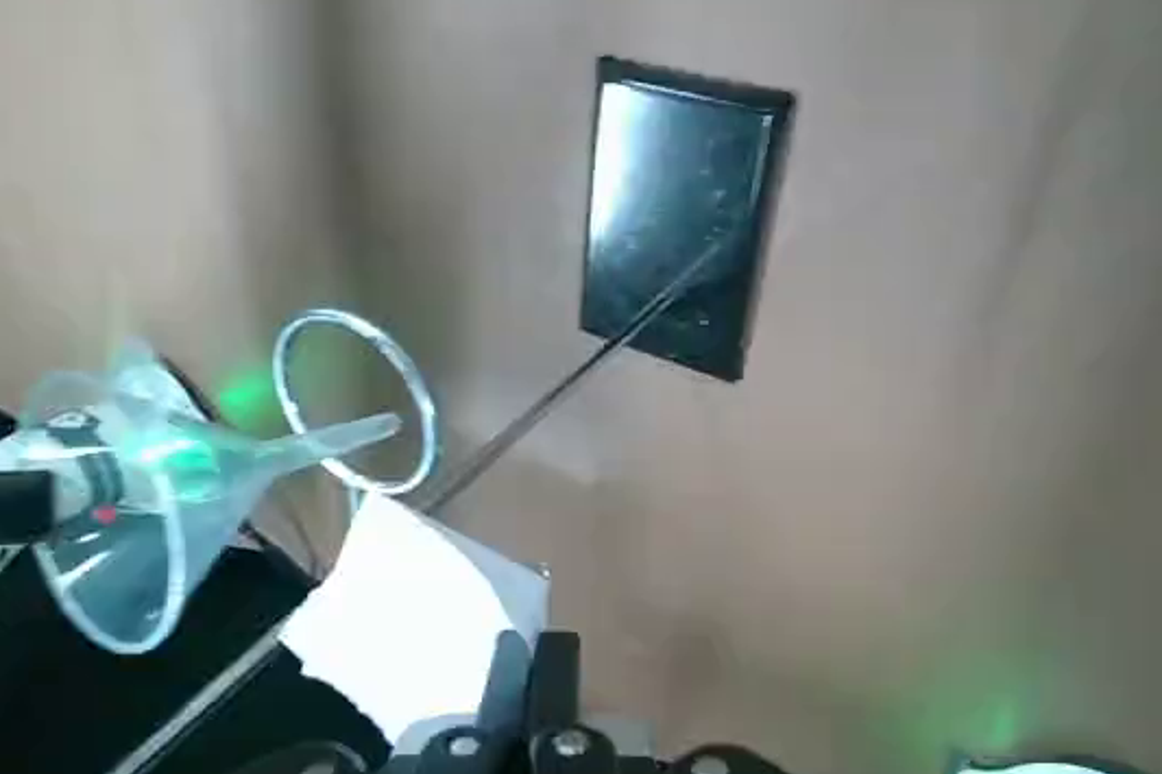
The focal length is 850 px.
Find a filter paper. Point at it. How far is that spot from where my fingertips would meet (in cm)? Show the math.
Where the fingertips would meet: pixel (543, 670), depth ≈ 15.6 cm
Filter paper: pixel (421, 615), depth ≈ 17.0 cm
Forward = object depth - fingertip depth = 17.0 - 15.6 = 1.4 cm
Right of the fingertips ≈ -2.5 cm
Down from the fingertips ≈ -0.6 cm
Straight-line distance = √(forward² + right² + down²) = √(1.4² + (-2.5)² + (-0.6)²) = 2.9 cm
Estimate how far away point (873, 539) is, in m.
0.630
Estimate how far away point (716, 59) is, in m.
0.526
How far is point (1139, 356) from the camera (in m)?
0.481
